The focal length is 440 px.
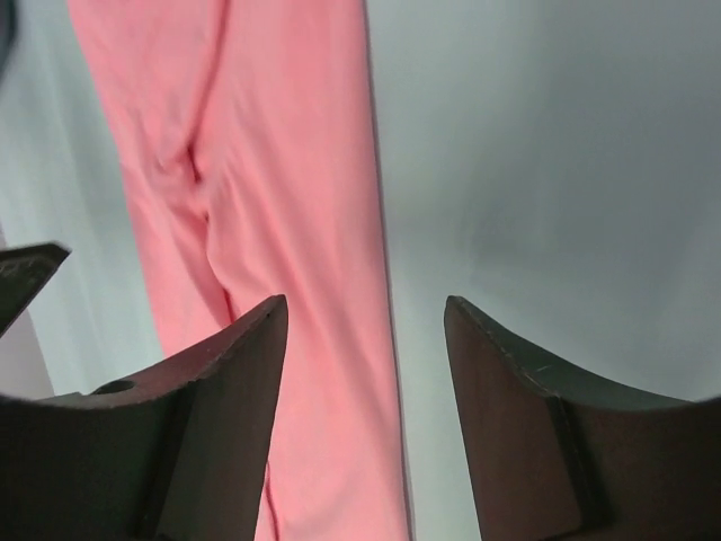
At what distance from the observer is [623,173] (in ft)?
0.377

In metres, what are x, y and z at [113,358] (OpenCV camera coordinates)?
(-0.242, 0.082, 0.419)

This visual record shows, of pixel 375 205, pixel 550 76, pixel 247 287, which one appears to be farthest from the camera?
pixel 247 287

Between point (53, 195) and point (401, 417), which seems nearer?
point (401, 417)

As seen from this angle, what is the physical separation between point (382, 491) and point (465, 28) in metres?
0.198

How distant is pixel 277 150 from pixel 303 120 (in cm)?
2.0

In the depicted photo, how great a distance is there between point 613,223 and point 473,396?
6.1 centimetres

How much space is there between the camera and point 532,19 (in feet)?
0.387

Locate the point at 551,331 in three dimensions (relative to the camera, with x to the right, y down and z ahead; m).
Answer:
(0.059, 0.018, 0.139)

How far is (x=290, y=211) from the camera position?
0.194 meters

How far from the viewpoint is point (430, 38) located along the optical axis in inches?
5.41

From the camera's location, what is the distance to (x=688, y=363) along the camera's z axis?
0.117m

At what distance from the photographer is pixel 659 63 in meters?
0.104

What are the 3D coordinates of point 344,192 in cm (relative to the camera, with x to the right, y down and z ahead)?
(-0.8, -3.2, 17.3)

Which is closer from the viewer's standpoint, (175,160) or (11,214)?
(175,160)

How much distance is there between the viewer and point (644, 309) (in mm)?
120

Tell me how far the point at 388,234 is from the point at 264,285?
80mm

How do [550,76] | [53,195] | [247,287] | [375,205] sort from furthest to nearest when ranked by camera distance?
[53,195]
[247,287]
[375,205]
[550,76]

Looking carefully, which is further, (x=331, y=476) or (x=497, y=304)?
(x=331, y=476)

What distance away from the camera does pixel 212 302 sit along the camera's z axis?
0.836 ft

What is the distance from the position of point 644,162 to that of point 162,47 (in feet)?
0.741

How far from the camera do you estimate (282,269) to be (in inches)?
8.17

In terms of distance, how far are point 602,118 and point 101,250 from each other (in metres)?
0.370
